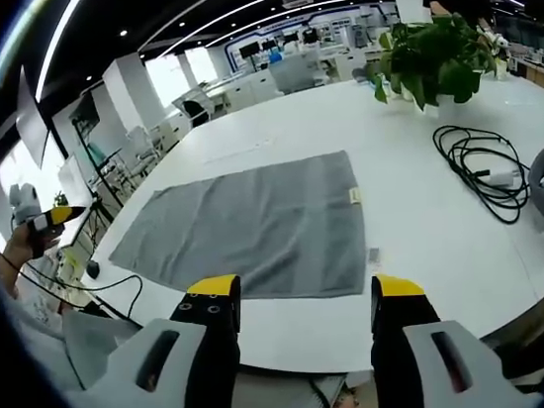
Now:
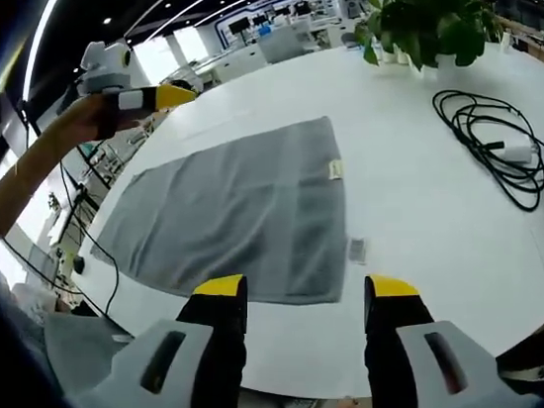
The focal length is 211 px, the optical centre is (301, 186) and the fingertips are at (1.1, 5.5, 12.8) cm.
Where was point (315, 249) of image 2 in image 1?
[341, 256]
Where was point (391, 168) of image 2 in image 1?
[398, 194]
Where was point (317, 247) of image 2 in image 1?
[343, 254]
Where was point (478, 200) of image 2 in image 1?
[467, 217]
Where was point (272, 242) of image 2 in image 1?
[306, 252]
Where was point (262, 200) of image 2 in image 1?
[295, 219]
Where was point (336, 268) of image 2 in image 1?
[359, 270]
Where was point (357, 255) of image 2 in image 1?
[374, 259]
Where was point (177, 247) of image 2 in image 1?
[215, 257]
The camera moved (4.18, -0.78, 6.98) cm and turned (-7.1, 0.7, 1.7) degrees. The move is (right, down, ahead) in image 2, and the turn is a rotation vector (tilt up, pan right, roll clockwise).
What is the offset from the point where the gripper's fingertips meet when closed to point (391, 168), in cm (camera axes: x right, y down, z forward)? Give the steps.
Same point in image 1: (398, 194)
Lens distortion: small
With the camera's turn undone = (398, 194) rotated by (7.1, -0.7, -1.7) degrees = (395, 165)
Parallax in x = 395 - 391 = 4 px, too small to triangulate
Depth by eye: about 27.1 cm
Right of the camera: about 12.4 cm
Down from the camera: about -2.4 cm
From the fingertips = (right, down, depth) - fingertips = (12.4, -2.4, 27.1) - (1.1, 5.5, 12.8) = (11.3, -7.9, 14.3) cm
Is that point where the fingertips would close? no
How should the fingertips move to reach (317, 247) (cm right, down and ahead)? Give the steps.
Same point in image 1: (343, 254)
Lens distortion: too large to triangulate
Depth by eye: about 22.8 cm
Right of the camera: about 1.8 cm
Down from the camera: about 6.8 cm
From the fingertips = (right, down, depth) - fingertips = (1.8, 6.8, 22.8) - (1.1, 5.5, 12.8) = (0.7, 1.3, 10.0) cm
Is that point where the fingertips would close? no
